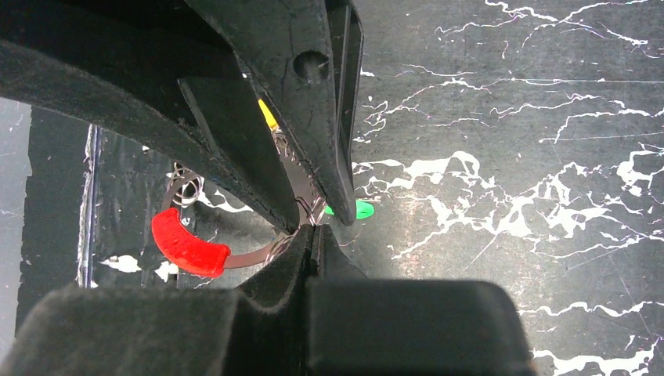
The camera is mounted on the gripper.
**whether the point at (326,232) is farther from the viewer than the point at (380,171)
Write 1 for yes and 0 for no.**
0

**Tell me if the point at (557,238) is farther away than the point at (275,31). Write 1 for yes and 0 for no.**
1

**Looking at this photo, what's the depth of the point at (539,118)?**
23.5 cm.

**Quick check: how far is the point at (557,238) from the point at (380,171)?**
12.9 cm.

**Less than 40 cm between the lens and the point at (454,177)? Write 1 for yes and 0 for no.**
1

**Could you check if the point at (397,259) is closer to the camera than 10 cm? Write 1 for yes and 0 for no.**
0

